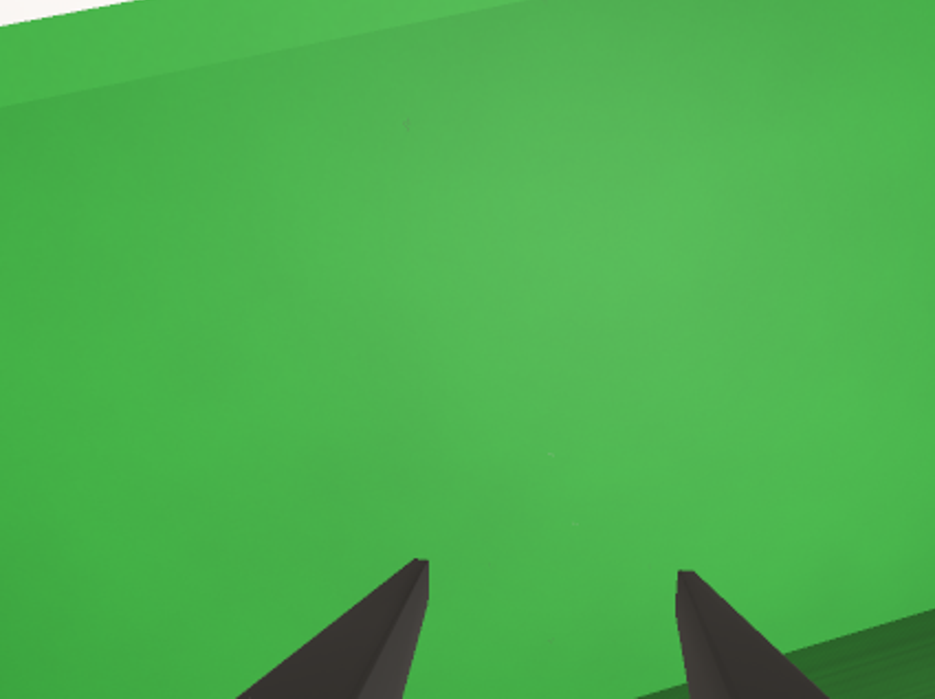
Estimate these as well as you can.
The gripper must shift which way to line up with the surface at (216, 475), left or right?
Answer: Left
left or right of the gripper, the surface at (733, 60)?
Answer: Right
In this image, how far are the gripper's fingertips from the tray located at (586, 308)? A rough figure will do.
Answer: 0.05 metres
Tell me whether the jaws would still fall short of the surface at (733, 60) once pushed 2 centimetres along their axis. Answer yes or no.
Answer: No
